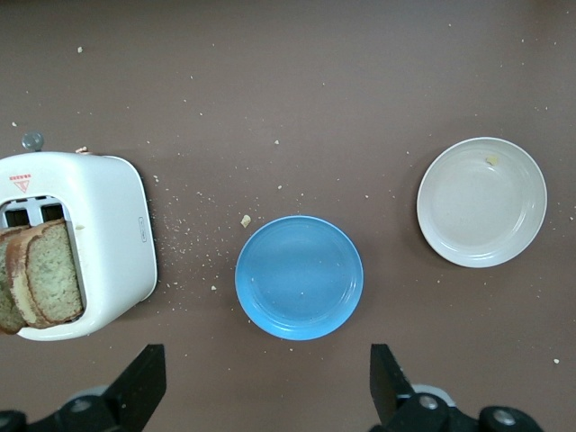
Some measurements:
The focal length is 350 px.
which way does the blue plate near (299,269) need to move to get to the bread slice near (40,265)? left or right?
left
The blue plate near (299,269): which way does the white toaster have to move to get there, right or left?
right
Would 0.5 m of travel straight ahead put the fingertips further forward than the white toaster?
yes
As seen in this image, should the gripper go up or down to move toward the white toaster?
up
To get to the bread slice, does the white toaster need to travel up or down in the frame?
down
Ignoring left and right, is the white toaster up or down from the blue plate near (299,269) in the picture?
up
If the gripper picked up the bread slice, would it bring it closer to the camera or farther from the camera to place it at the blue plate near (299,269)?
farther
